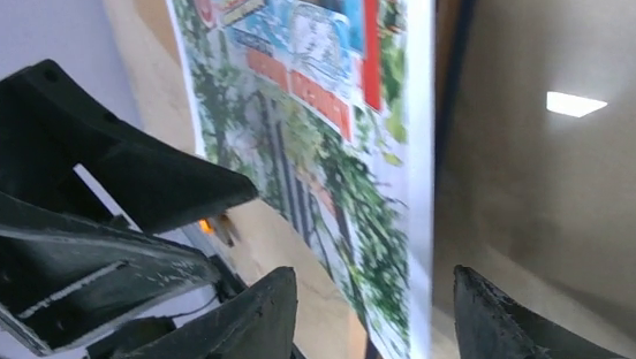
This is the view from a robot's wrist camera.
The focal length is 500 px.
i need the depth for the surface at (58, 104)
240 mm

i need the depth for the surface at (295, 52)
206 mm

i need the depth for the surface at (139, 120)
691 mm

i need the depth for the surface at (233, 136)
336 mm

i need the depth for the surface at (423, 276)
152 mm

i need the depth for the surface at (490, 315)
95 mm

